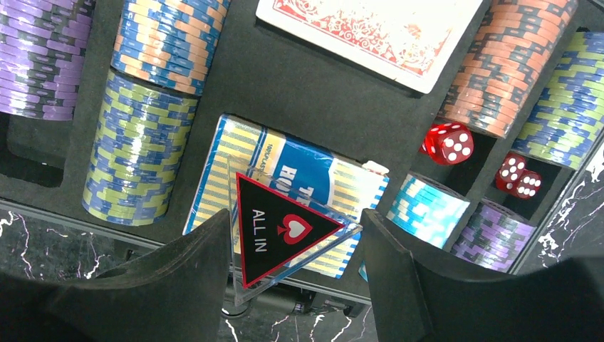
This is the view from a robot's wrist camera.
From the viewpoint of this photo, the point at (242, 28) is 13.9 centimetres away.
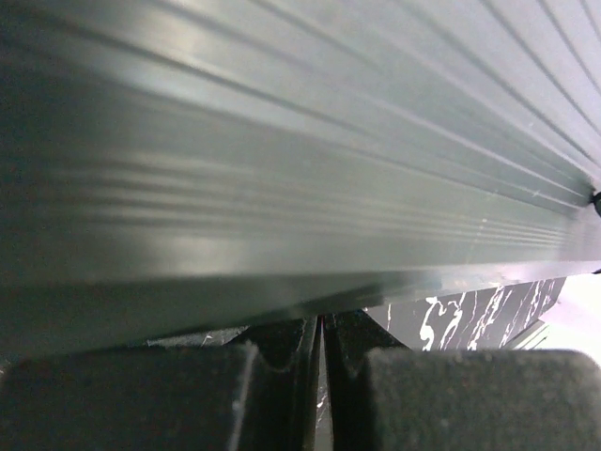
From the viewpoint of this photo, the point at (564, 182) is 7.8 centimetres away.
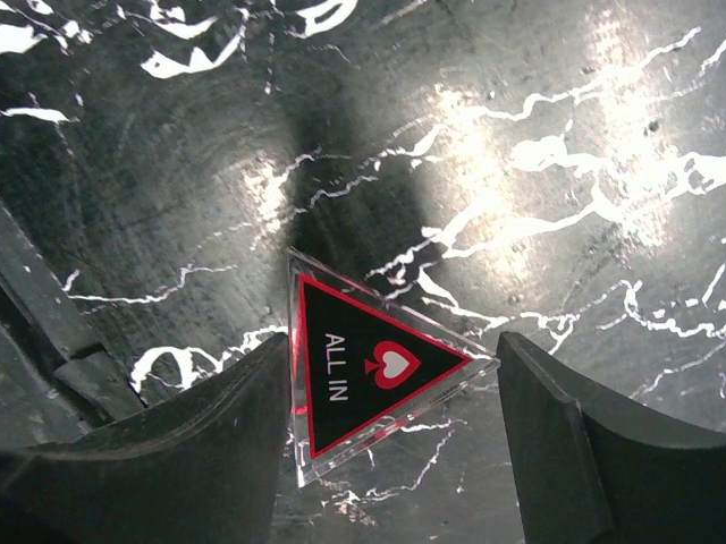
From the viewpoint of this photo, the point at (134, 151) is 17.9 centimetres away.
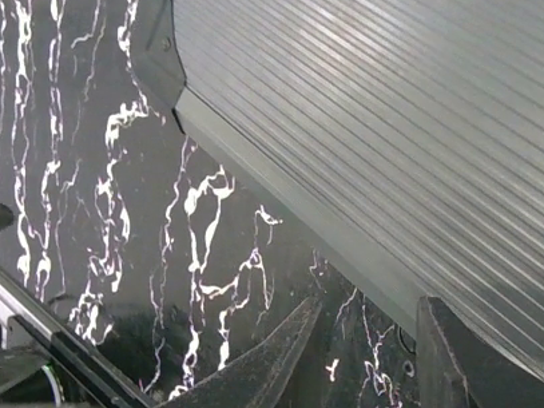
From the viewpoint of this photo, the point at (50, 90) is 55.6 centimetres away.
